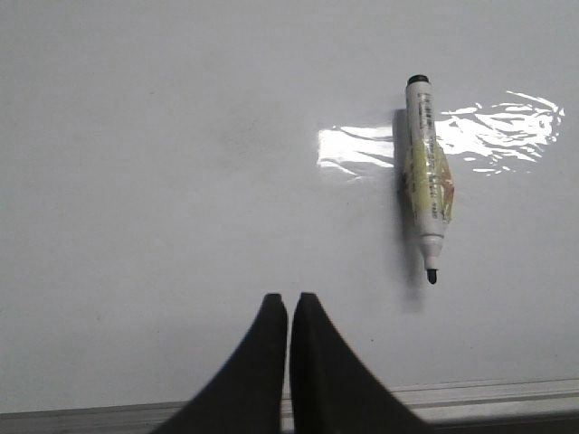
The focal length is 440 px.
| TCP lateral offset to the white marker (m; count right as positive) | 0.082 |
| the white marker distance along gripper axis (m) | 0.148 |
